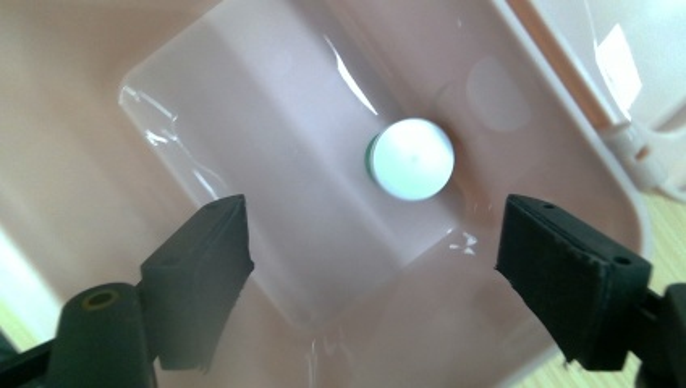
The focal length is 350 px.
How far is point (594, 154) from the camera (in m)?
0.106
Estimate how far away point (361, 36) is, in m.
0.222
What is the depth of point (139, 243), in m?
0.151
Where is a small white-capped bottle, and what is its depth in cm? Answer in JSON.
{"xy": [411, 159], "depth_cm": 17.1}
